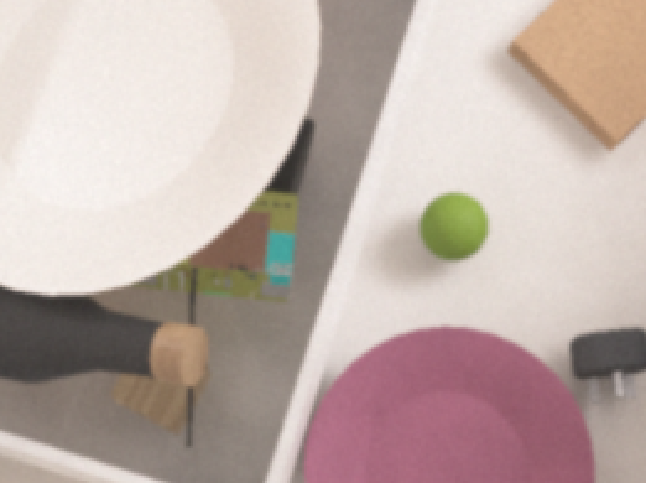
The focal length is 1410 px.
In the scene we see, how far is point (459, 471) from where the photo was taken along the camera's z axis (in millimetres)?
862

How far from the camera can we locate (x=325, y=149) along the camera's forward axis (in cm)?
90.9

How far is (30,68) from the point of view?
0.777 m

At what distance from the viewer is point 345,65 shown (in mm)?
922

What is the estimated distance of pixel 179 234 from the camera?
69.9 centimetres

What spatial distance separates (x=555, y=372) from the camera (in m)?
0.882
